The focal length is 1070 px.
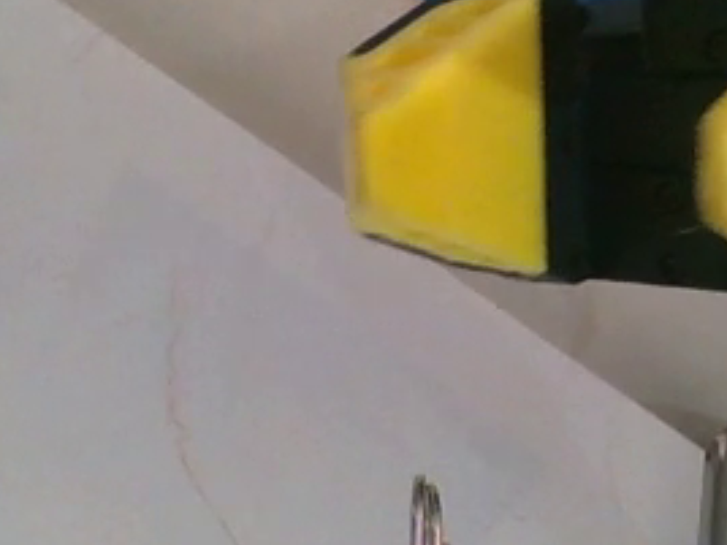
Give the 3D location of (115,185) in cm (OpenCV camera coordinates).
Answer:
(-13.9, -4.9, 60.9)

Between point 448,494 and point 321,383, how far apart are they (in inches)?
3.48

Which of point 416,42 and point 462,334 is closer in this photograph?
point 416,42

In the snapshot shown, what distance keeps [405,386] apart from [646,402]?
0.265 meters

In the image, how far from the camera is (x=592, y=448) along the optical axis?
2.140 ft

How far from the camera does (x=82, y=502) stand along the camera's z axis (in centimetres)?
43.7

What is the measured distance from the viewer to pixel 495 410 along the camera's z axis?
63.0 cm

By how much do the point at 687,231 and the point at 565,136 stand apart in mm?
32

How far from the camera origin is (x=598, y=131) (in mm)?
227

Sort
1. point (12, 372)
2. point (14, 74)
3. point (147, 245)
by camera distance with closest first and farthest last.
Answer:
point (12, 372) < point (147, 245) < point (14, 74)

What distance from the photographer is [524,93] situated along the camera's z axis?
205 mm

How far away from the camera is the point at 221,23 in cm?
78.0

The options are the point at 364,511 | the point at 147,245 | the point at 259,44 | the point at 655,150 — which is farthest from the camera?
the point at 259,44

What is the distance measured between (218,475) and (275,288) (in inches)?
6.04

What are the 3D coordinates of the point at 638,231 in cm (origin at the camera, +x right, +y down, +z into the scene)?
(5.8, -0.9, 22.2)

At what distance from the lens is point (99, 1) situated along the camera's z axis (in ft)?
2.637

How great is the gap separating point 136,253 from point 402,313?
0.172m

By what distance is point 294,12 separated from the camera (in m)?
0.759

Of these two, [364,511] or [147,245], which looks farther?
[147,245]

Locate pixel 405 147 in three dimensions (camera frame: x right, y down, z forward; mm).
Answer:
(7, -21, 178)

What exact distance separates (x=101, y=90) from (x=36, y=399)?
0.273m

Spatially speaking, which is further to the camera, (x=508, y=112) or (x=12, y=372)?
(x=12, y=372)

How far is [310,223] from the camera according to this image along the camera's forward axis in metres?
0.682
